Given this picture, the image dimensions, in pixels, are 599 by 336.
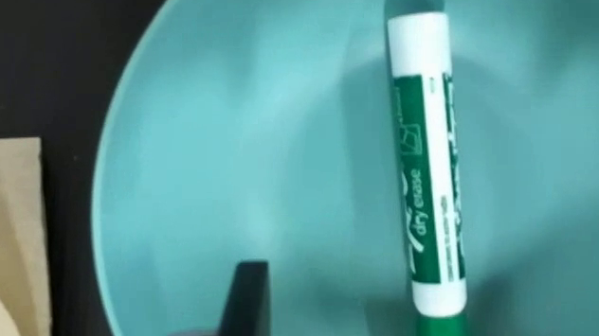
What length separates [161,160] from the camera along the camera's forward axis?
197 millimetres

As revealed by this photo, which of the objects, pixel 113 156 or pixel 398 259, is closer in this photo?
pixel 113 156

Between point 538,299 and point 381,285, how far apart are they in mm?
52

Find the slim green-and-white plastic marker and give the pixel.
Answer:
[429, 170]

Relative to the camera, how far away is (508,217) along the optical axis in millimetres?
227

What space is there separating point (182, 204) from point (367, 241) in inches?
2.52

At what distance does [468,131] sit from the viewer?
8.88 inches

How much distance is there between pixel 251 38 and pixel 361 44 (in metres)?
0.038

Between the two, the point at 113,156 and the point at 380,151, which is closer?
the point at 113,156

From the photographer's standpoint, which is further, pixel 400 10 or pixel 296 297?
pixel 296 297

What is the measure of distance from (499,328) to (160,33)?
0.477 feet

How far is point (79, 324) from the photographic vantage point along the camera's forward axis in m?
0.248

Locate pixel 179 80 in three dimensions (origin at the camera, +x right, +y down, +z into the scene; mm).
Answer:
(-32, -23, 189)

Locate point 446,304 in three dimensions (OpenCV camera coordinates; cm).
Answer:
(4.7, 4.3, 21.7)

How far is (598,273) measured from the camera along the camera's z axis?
0.715 feet

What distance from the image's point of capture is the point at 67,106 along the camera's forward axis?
237mm

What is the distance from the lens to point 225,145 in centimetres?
21.8

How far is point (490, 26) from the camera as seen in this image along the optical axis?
0.215m
